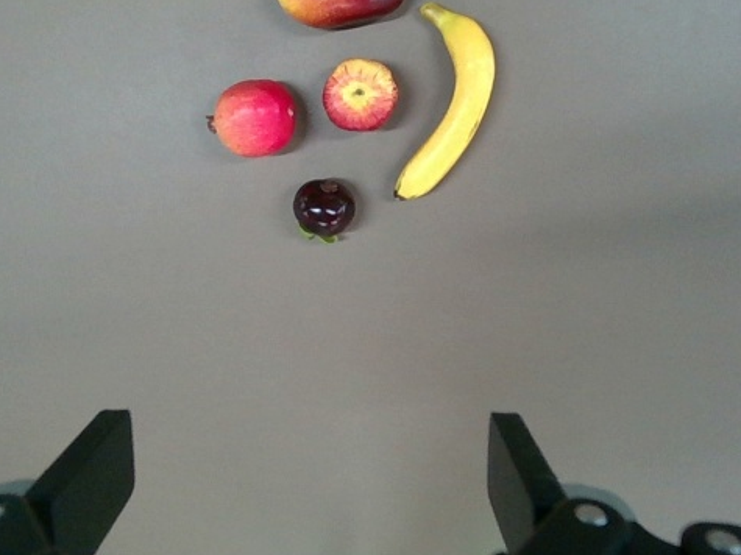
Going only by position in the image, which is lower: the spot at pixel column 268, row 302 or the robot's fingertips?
the robot's fingertips
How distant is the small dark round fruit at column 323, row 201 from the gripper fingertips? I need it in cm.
~43.3 centimetres
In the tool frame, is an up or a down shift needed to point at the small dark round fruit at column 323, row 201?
up
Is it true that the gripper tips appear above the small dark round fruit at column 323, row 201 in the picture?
no
